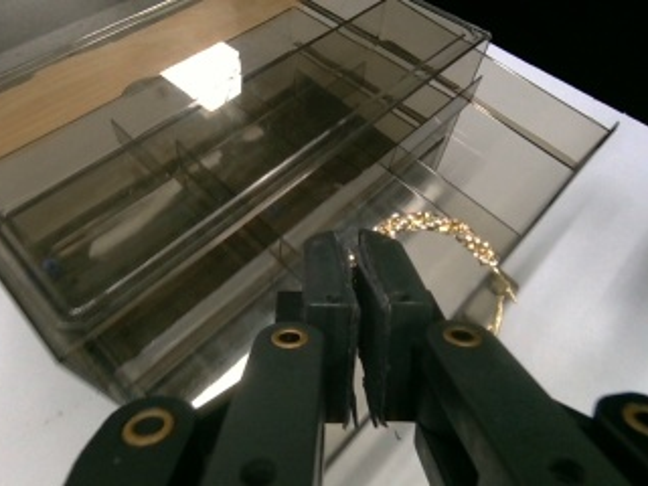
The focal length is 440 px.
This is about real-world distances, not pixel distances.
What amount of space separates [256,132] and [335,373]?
0.13m

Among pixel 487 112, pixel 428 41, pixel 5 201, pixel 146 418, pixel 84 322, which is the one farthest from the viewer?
pixel 487 112

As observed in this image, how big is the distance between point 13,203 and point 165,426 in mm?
132

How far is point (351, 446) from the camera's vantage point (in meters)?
0.21

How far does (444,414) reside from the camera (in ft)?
0.23

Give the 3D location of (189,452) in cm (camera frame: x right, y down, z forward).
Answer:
(-1.7, 2.7, 5.6)

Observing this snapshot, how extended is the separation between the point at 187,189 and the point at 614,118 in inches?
13.96

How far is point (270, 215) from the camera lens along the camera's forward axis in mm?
171

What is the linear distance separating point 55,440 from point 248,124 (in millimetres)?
172

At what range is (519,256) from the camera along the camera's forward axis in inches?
11.01

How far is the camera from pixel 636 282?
0.908 feet

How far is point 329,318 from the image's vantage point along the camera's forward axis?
7.9 centimetres

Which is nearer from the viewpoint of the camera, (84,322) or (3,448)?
(84,322)

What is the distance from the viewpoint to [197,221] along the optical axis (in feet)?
0.50

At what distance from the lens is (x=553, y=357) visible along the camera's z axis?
246 millimetres

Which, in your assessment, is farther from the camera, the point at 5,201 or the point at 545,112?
the point at 545,112

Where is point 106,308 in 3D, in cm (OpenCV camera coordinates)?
(-6.6, 2.0, 13.0)
